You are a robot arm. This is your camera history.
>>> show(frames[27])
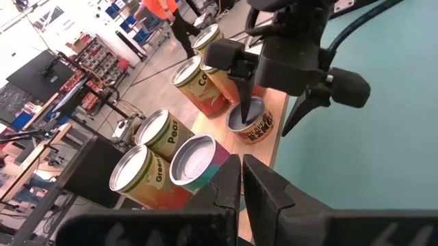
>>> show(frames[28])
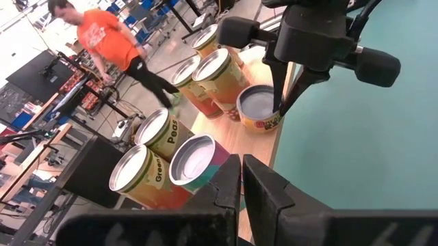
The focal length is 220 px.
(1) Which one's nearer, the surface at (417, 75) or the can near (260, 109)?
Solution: the can near (260, 109)
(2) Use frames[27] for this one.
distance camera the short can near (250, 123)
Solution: 0.31 m
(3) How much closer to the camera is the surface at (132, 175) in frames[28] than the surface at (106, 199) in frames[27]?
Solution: 2.09 m
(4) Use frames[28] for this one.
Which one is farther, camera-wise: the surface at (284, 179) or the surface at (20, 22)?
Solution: the surface at (20, 22)
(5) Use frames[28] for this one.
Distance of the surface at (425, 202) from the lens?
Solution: 0.28 m
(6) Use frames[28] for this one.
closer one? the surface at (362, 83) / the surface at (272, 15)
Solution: the surface at (362, 83)
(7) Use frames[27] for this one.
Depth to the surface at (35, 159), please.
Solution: 2.28 m
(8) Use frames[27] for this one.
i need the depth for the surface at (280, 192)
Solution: 0.07 m
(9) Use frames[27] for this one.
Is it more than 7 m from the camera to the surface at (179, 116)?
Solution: no
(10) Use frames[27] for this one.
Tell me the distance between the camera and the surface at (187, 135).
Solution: 0.33 m
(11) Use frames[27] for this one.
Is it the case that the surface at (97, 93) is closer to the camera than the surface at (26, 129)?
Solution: no
